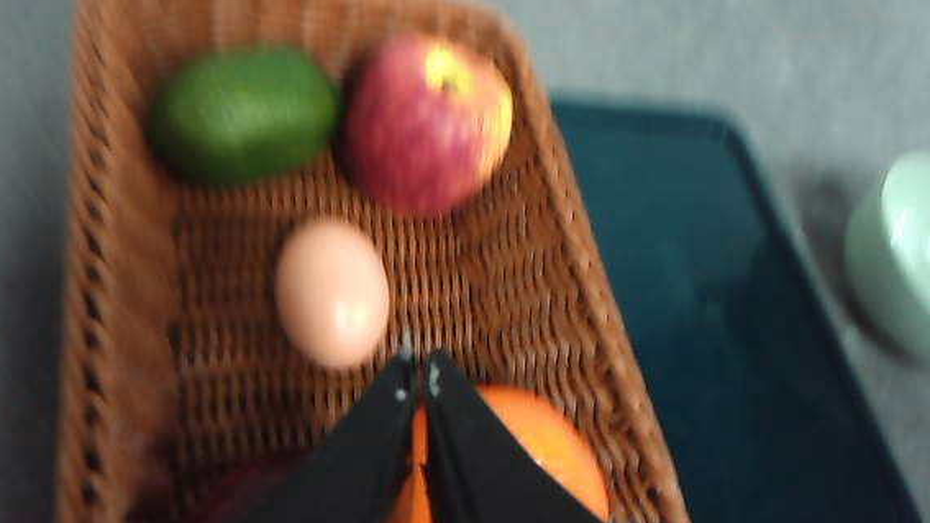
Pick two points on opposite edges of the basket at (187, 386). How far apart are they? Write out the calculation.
True span: about 19.8 cm
Opposite edges: (68, 266), (599, 261)
Span in pixels = sqrt((599 - 68)^2 + (266 - 261)^2) = 531 px
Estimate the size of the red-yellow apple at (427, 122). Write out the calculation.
True span: about 7.6 cm
Opposite edges: (387, 204), (464, 48)
Span in pixels = sqrt((464 - 387)^2 + (204 - 48)^2) = 174 px
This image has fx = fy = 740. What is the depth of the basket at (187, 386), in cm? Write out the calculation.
Distance from the camera = focal length * true span / span in pixels = 740 * 19.8 / 531 = 27.6 cm
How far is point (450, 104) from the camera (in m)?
0.30
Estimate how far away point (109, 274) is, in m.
0.23
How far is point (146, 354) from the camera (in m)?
0.25
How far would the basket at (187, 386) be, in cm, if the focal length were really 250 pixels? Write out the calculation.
Distance from the camera = focal length * true span / span in pixels = 250 * 19.8 / 531 = 9.3 cm
